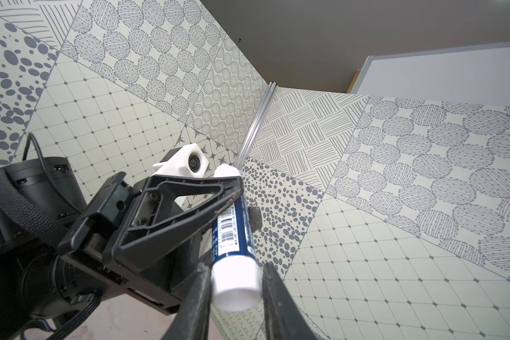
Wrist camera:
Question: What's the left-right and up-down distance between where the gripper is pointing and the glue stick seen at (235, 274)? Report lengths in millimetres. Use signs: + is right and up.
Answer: (0, 5)

